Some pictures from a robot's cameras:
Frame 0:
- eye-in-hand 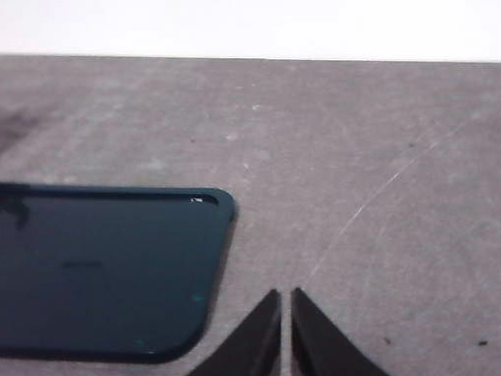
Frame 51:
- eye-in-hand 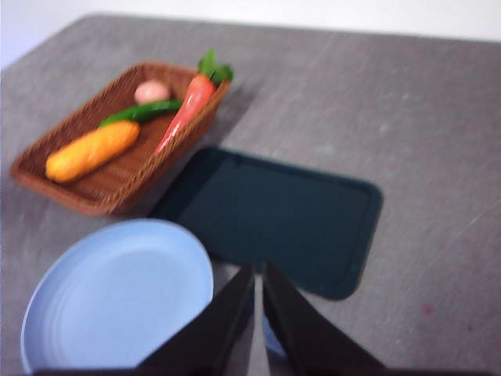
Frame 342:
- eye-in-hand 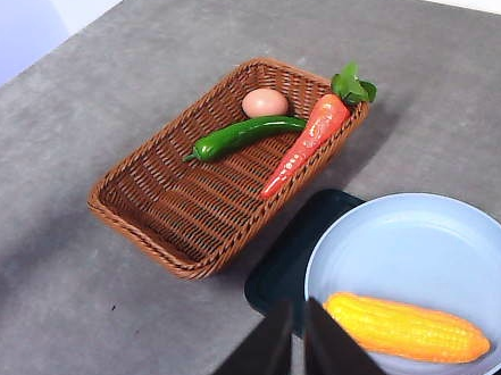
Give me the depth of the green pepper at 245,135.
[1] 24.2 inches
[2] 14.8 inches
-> [1]
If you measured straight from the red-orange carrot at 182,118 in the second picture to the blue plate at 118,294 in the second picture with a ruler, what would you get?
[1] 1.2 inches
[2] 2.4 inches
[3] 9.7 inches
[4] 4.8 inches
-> [3]
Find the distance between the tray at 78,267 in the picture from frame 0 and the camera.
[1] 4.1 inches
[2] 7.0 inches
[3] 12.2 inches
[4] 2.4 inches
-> [3]
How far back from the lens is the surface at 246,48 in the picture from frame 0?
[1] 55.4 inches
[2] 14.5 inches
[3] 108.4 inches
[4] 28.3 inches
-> [4]
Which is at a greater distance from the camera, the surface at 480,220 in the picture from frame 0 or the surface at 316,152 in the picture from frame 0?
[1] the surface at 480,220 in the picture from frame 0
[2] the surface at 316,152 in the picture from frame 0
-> [2]
